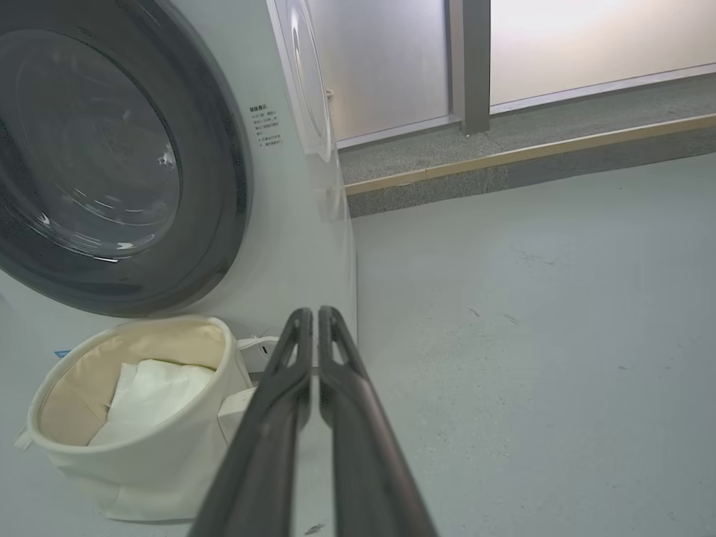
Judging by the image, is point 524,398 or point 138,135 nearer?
point 138,135

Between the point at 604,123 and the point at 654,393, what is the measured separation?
0.917m

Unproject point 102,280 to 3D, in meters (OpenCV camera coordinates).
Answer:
(-0.395, 0.019, 0.527)

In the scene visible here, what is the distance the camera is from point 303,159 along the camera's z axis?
1.512ft

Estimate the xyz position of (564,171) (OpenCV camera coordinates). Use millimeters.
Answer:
(616, -293, 1171)

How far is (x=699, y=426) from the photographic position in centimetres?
52.5

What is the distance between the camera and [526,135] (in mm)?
1210

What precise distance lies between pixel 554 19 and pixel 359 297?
1.106m

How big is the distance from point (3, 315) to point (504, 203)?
5.557 ft

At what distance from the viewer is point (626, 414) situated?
0.559m

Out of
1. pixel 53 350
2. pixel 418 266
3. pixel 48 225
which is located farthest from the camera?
pixel 418 266

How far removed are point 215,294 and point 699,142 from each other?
4.583 ft

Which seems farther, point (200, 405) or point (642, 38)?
point (642, 38)

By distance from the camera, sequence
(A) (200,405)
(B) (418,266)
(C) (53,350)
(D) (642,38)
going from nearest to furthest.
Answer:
(A) (200,405) → (C) (53,350) → (B) (418,266) → (D) (642,38)

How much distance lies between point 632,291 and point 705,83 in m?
1.063

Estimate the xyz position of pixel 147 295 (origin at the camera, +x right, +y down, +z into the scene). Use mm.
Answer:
(-322, 42, 530)

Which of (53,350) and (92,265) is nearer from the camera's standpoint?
(92,265)

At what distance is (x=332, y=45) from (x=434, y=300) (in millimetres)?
936

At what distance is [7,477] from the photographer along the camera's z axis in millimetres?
602

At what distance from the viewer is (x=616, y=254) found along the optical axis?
2.806 feet

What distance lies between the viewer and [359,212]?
1222 mm

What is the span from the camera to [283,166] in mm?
463

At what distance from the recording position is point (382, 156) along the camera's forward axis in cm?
130.7
